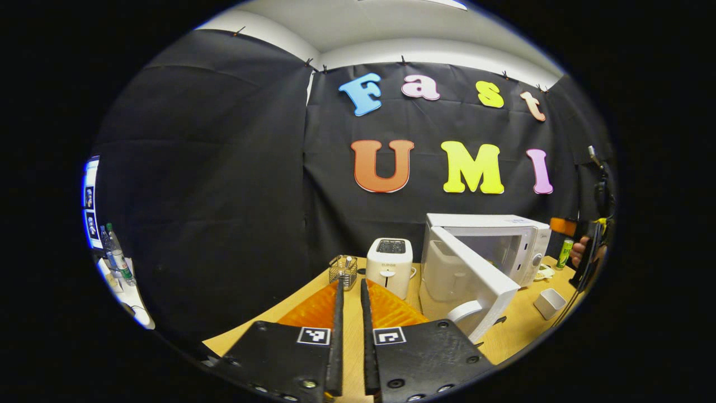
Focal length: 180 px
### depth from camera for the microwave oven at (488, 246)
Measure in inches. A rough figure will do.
14 inches.

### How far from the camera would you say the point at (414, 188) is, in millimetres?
792 millimetres.

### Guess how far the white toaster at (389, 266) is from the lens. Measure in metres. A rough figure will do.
0.39 metres.

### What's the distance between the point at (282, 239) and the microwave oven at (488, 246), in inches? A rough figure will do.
31 inches.

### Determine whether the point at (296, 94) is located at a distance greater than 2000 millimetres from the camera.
Nope.

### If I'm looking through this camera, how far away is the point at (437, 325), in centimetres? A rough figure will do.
6 centimetres.

